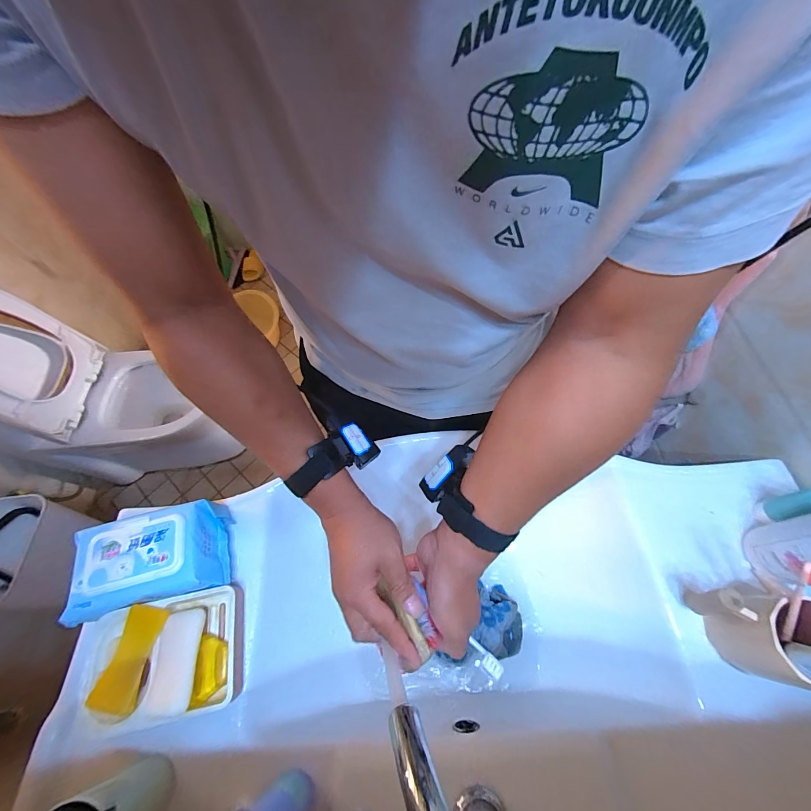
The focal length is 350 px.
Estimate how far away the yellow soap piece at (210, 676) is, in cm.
42.8
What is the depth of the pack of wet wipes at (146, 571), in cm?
46.7
